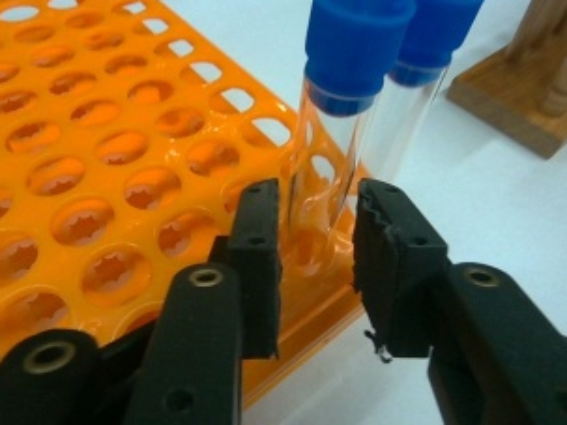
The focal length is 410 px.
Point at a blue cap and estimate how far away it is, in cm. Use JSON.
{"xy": [362, 8], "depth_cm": 6.3}
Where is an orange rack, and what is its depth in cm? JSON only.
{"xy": [83, 133], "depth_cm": 14.3}
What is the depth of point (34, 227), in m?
0.117
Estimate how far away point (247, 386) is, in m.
0.084
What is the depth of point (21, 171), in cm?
13.0
